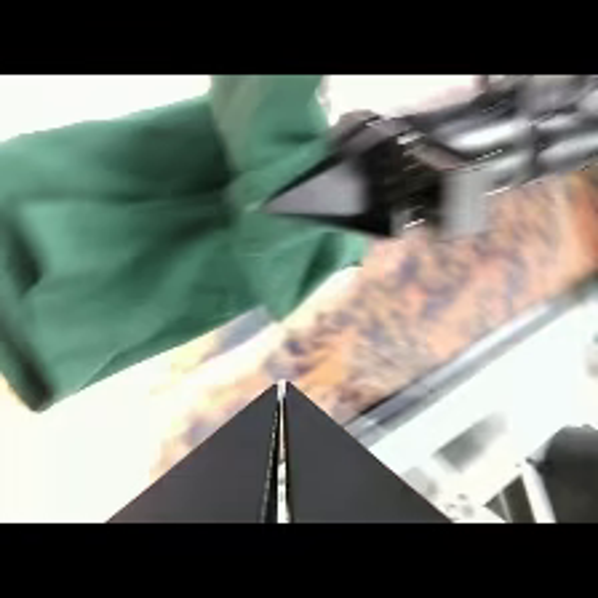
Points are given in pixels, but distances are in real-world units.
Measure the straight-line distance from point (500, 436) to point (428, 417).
114 mm.

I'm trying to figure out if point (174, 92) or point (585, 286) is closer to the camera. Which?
Point (174, 92).

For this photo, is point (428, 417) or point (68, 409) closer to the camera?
Point (68, 409).

